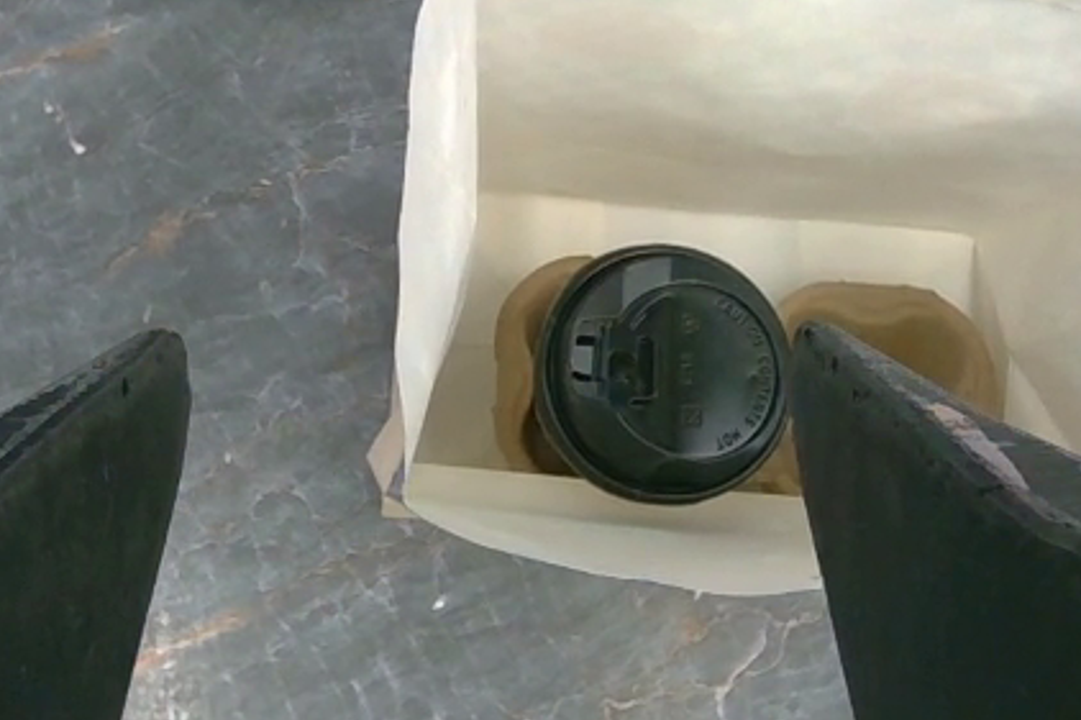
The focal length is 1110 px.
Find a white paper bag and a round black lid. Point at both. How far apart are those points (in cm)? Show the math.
White paper bag: at (938, 90), depth ≈ 36.6 cm
Round black lid: at (659, 354), depth ≈ 36.8 cm
Offset across the image ≈ 12.7 cm
Depth offset = 36.8 − 36.6 = 0.2 cm
Straight-line distance = √(offset across the image² + depth offset²) = √(12.7² + 0.2²) = 12.7 cm
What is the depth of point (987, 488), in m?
0.090
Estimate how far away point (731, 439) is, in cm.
36.2
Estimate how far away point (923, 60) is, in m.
0.349
